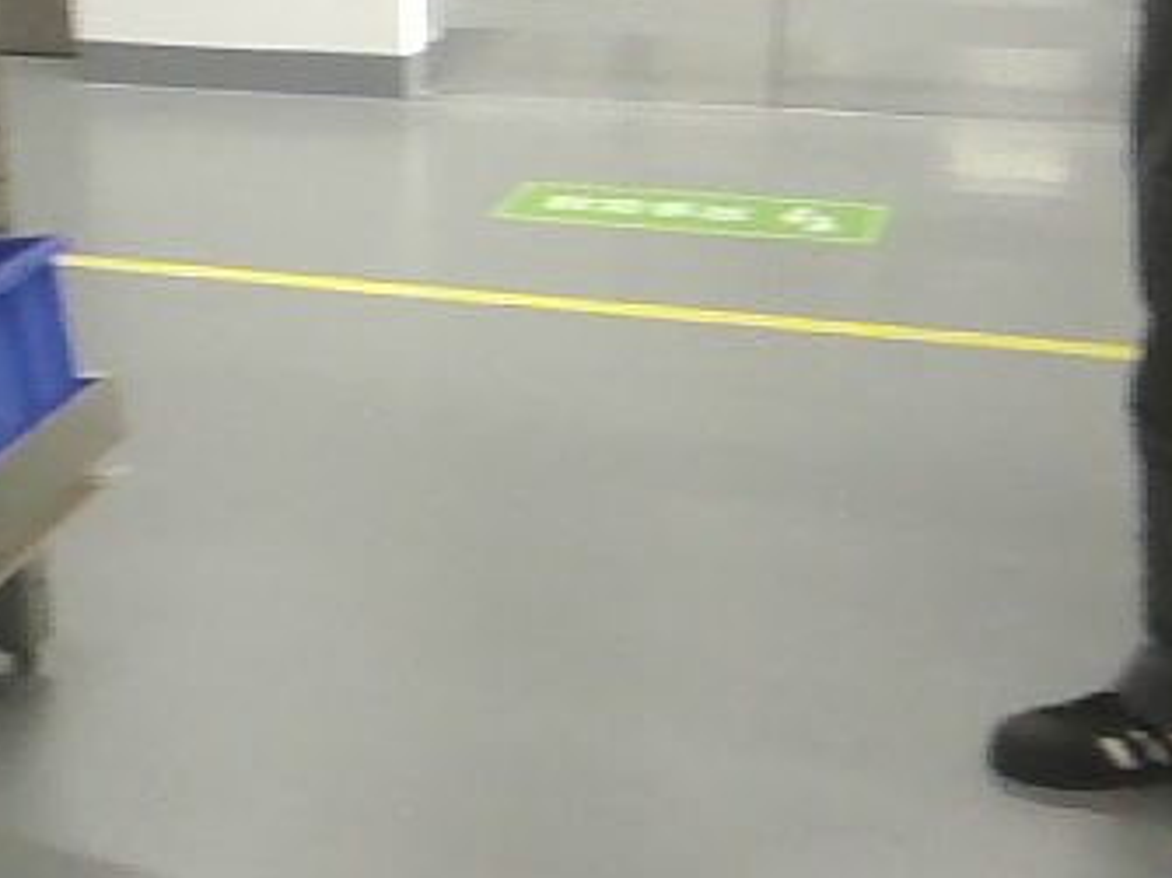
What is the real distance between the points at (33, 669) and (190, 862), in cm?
38.5
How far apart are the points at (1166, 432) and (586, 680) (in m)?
0.64
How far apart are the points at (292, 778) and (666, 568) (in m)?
0.58
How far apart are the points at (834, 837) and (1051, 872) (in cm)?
19.1
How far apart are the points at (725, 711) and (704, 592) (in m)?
0.26
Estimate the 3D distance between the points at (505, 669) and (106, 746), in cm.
44.3
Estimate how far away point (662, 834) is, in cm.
159.0
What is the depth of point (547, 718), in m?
1.78
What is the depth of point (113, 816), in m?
1.63
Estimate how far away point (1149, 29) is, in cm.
146.4
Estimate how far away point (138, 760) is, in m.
1.72
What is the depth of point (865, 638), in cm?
190.4
